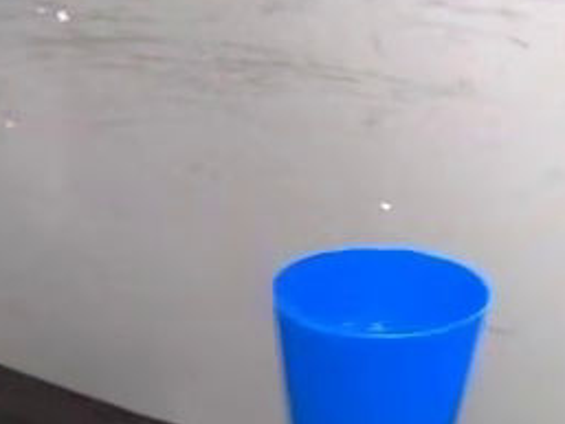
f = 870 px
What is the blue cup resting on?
The blue cup is on a pale, scuffed surface.
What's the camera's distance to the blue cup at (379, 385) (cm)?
24.5 cm
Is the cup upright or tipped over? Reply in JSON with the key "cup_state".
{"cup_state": "upright"}
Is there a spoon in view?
No, there's no spoon in view.
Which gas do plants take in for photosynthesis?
Plants take in carbon dioxide for photosynthesis.
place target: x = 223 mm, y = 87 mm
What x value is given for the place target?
The place target's x value is 223 mm.
